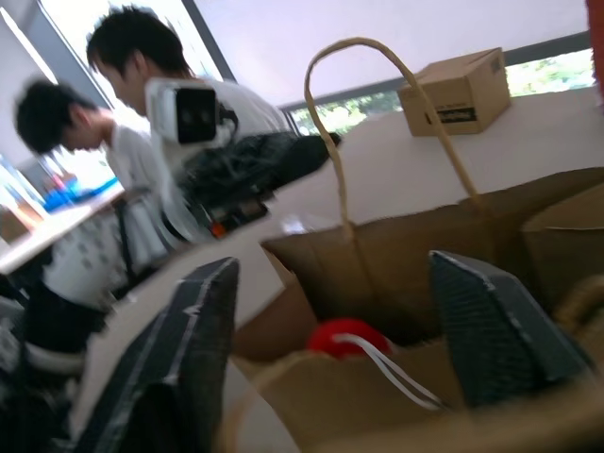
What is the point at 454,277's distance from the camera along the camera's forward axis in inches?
3.51

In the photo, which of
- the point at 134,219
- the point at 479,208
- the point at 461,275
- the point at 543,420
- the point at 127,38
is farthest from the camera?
the point at 127,38

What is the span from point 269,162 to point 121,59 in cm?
82.3

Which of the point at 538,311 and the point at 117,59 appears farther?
the point at 117,59

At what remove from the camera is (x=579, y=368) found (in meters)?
0.060

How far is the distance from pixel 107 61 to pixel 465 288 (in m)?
1.013

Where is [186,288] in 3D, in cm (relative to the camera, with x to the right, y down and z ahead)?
(-2.3, 1.3, 7.8)

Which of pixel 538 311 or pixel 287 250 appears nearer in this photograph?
pixel 538 311

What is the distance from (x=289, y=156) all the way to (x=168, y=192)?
10.0 cm

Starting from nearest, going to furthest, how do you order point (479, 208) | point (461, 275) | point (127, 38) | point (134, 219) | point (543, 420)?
1. point (543, 420)
2. point (461, 275)
3. point (479, 208)
4. point (134, 219)
5. point (127, 38)

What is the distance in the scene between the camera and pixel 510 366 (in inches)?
2.70

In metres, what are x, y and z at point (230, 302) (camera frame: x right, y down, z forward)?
(-0.016, 0.019, 0.091)

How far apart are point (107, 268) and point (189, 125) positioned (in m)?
0.147

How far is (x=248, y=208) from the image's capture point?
251 mm

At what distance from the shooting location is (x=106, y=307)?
1.055 feet

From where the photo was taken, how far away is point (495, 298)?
7.1 centimetres

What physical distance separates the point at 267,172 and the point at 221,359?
0.169 metres

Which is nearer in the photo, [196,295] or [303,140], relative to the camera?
[196,295]

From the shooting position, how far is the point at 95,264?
0.996ft

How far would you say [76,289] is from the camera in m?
0.303

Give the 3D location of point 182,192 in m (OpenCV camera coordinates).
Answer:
(-0.082, -0.024, 0.267)

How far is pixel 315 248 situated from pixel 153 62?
0.813 meters

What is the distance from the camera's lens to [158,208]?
0.305 metres
